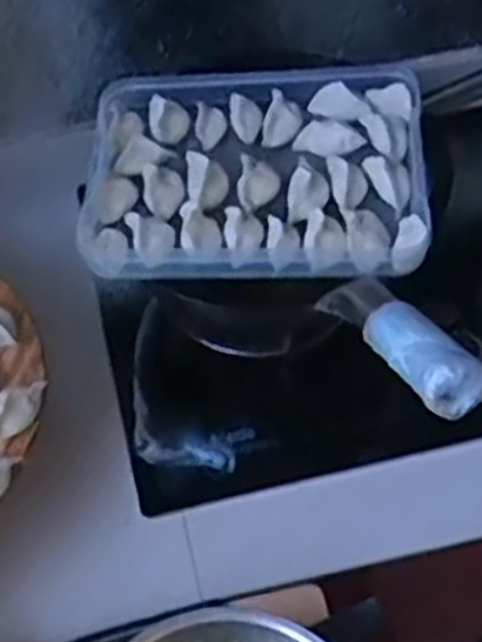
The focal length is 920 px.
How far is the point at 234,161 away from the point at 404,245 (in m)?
0.19

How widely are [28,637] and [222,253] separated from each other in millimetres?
369

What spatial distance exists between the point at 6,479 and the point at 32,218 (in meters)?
0.46

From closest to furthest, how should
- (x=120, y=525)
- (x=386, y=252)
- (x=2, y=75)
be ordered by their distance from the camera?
(x=386, y=252) → (x=120, y=525) → (x=2, y=75)

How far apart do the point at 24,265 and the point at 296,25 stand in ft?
1.39

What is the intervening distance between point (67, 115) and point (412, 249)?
479mm

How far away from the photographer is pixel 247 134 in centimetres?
86.9

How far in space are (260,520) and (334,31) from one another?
0.57 meters

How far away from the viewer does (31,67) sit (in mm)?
996

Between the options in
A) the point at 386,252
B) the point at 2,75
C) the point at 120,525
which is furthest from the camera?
the point at 2,75

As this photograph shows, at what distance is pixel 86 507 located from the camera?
836mm

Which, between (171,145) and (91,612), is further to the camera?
(171,145)

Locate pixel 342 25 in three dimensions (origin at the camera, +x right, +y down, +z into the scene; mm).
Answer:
(115, -333, 1066)

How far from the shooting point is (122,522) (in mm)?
822

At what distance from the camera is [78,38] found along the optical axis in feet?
3.23

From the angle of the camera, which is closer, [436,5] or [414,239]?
[414,239]

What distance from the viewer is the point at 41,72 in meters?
1.00

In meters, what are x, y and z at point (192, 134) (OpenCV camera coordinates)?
(-0.046, -0.173, 0.875)

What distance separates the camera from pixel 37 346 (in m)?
0.80

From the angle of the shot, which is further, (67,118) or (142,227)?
(67,118)

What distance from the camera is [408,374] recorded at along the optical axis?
0.62m

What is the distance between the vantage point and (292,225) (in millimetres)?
788

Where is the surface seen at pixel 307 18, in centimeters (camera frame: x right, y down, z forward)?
(7.4, -33.3, 104.3)
